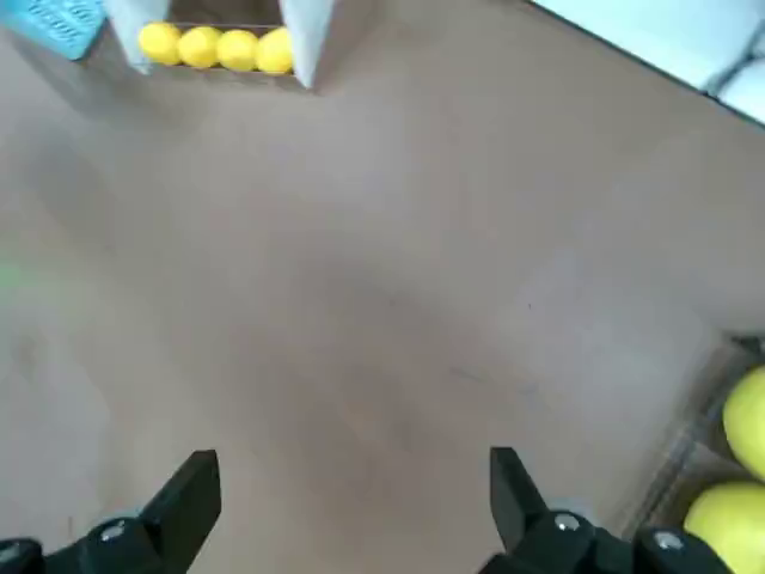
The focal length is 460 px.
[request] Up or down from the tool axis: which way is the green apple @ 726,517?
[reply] Down.
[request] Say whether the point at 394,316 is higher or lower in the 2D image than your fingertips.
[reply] Higher.
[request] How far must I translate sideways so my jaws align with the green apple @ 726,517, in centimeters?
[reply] Right 29.6 cm.
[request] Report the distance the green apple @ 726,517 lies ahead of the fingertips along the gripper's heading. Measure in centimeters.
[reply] Approximately 21.6 cm.
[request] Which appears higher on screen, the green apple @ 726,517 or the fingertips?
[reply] The fingertips.
